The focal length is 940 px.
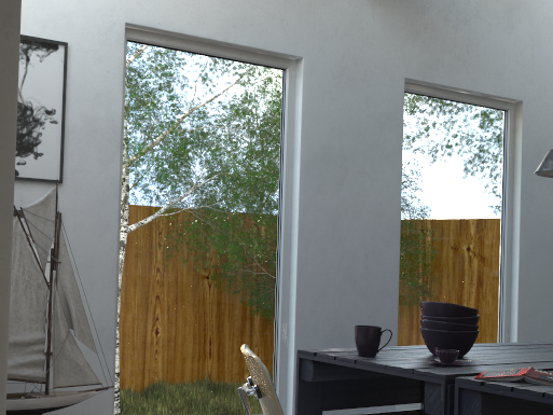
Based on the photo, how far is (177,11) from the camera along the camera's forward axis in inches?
166

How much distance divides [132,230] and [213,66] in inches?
34.9

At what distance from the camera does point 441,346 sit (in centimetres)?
358

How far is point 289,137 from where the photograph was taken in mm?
4659

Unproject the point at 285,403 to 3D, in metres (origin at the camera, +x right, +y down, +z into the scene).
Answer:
(0.03, 0.96, 4.61)

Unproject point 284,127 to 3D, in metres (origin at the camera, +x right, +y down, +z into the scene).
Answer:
(0.04, -0.39, 4.66)

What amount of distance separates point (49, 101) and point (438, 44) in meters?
2.34

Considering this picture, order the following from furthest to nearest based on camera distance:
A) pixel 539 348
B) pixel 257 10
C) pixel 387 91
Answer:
1. pixel 387 91
2. pixel 257 10
3. pixel 539 348

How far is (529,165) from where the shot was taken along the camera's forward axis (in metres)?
5.69

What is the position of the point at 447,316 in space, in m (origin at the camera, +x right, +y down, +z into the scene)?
(0.64, 0.41, 3.56)

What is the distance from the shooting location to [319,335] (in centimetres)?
468

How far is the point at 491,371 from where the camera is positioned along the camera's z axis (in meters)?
3.15

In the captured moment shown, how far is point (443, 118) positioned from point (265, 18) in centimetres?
135

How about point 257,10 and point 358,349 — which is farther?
point 257,10

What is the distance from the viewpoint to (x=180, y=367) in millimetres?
4298

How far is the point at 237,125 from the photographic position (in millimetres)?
4518

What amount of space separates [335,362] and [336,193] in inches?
57.2

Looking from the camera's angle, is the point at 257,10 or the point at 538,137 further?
the point at 538,137

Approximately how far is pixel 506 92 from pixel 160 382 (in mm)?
2732

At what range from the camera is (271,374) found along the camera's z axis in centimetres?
461

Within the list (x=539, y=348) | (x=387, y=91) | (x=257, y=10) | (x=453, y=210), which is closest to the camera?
(x=539, y=348)

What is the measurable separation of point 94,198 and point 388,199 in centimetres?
170

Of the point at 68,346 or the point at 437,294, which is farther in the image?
the point at 437,294
